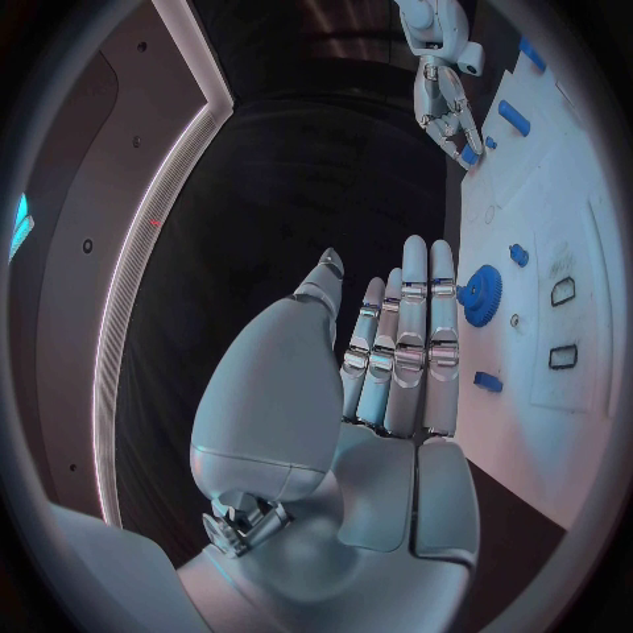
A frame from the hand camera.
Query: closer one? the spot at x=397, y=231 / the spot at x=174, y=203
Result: the spot at x=397, y=231
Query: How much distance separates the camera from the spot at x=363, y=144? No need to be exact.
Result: approx. 718mm
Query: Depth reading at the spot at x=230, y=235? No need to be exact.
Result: approx. 724mm
